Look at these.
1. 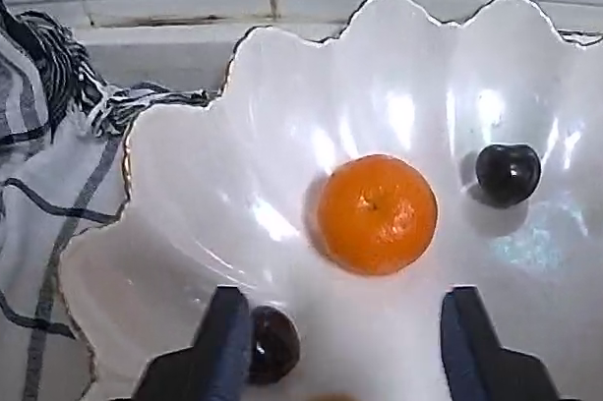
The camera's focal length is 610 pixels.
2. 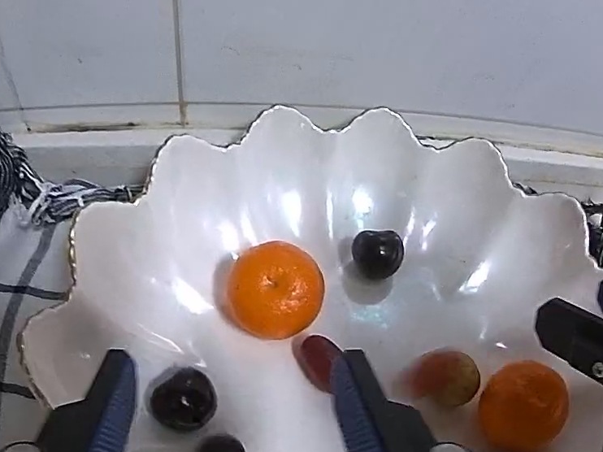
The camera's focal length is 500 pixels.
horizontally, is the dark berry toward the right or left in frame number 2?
Left.

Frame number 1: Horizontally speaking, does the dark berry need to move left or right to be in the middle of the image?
Left.

